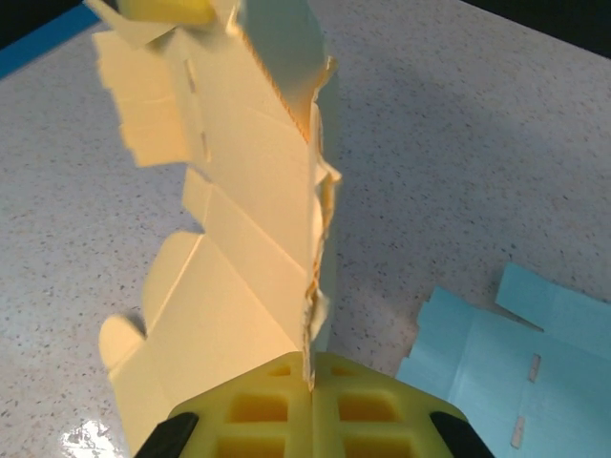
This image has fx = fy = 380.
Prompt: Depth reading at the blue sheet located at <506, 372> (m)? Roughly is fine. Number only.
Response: 0.26

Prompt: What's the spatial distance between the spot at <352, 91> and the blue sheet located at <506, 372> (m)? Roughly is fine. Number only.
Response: 0.31

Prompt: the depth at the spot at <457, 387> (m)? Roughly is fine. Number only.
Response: 0.26

